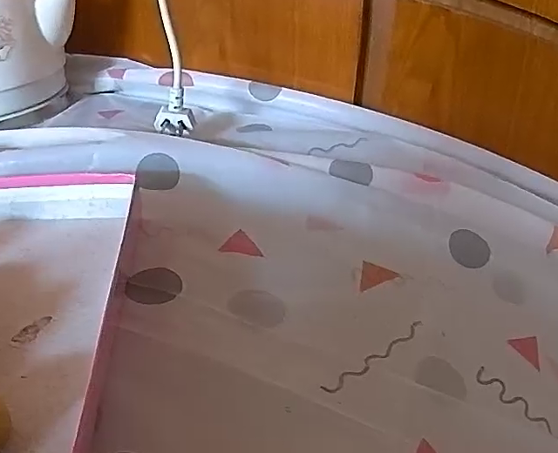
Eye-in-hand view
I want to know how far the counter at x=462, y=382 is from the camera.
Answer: 26.8 cm.
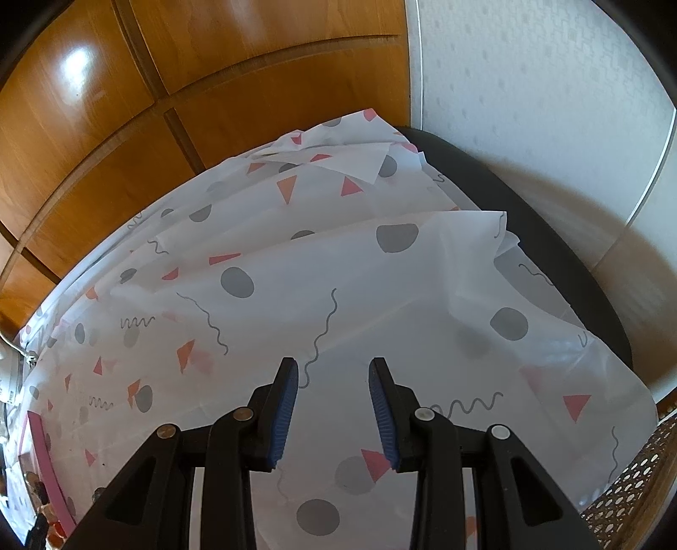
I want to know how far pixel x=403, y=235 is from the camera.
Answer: 17.9 cm.
